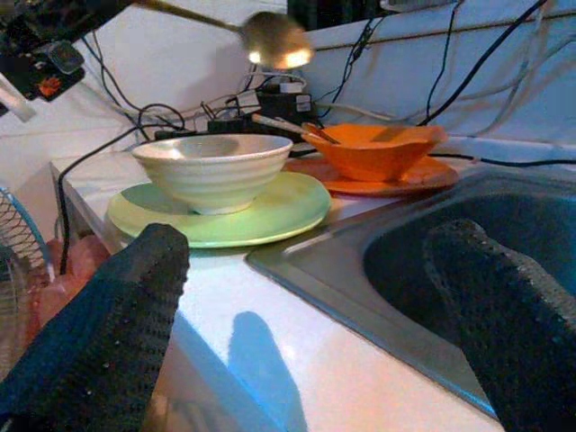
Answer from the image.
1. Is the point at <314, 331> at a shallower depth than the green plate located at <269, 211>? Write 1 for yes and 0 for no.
1
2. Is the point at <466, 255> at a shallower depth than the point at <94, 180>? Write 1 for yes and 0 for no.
1
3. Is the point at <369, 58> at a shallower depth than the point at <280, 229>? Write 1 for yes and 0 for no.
0
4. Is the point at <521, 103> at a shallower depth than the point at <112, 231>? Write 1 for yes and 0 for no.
0
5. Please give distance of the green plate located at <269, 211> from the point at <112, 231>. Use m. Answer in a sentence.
The vector from the green plate located at <269, 211> to the point at <112, 231> has a length of 0.153 metres.
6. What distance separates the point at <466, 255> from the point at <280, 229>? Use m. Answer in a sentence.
Between the point at <466, 255> and the point at <280, 229>, the distance is 0.226 metres.
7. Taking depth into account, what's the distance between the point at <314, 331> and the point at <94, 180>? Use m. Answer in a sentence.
The distance from the point at <314, 331> to the point at <94, 180> is 0.486 metres.
